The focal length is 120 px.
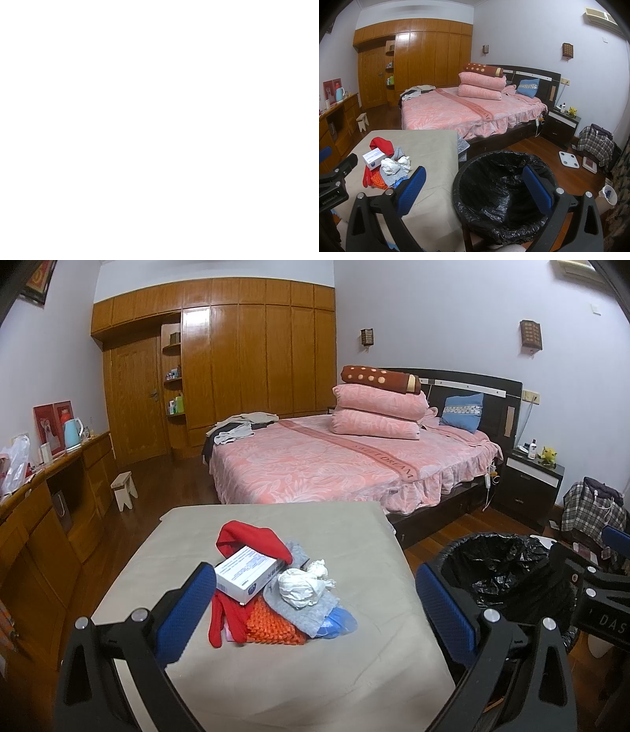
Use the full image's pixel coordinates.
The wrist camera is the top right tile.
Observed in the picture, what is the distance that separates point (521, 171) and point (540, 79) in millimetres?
1916

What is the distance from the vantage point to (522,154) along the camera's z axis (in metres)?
0.44

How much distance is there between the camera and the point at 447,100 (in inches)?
53.29

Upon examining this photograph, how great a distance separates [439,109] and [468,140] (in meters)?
0.41

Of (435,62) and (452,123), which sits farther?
(435,62)

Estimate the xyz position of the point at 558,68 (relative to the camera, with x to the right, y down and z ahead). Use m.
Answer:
(1.389, -1.047, 1.389)

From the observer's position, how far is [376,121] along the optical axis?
6.119 feet

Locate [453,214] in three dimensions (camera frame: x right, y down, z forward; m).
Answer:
(-0.056, 0.216, 0.254)

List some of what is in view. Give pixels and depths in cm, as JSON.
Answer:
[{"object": "lined bin", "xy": [494, 194], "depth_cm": 42.5}]

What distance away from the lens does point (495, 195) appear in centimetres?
42.4

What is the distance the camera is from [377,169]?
28.6cm

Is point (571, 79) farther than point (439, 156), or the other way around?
point (571, 79)

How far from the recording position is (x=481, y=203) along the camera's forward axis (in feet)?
1.26

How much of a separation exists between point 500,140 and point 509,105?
0.46 m

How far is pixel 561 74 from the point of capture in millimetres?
1388

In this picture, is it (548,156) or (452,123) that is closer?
(452,123)

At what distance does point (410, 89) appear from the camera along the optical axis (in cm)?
172.4

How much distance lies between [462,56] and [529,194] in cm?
386.2
